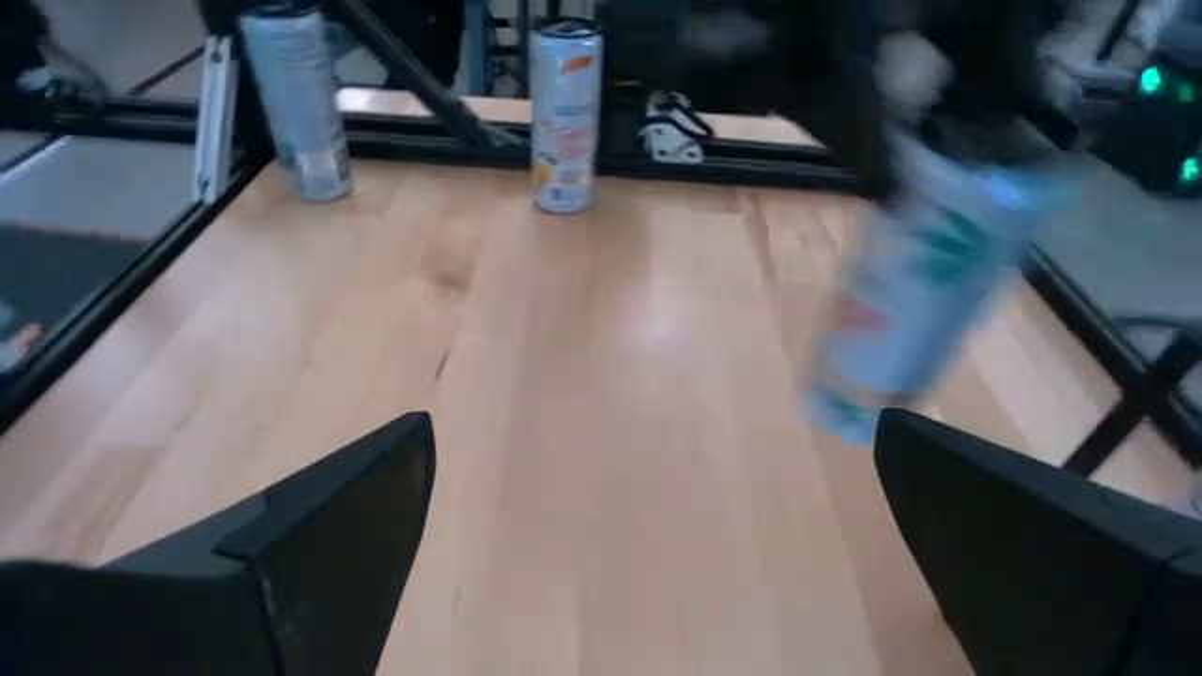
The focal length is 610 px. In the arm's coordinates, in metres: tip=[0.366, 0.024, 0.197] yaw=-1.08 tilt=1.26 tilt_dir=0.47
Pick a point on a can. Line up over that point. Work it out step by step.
Can: pixel (566, 40)
Spot straight below the gripper: below the picture
Offset right in the picture ≈ -0.033 m
Offset up in the picture ≈ 0.437 m
Picture right, in the arm's axes = (cos(yaw), sin(yaw)) = (cos(-1.08), sin(-1.08)) = (0.471, -0.882)
Picture up, in the arm's axes = (-sin(yaw), cos(yaw)) = (0.882, 0.471)
Move = offset right × picture right + offset up × picture up = -0.033 × (0.471, -0.882) + 0.437 × (0.882, 0.471) = (0.370, 0.235) m
Goal = tip + move = (0.366, 0.024) + (0.370, 0.235) = (0.736, 0.259) m
Distance to move = √(0.370² + 0.235²) = 0.438 m
Lined up to begin with (within 0.02 m)? 0.438 ≥ 0.02, so no
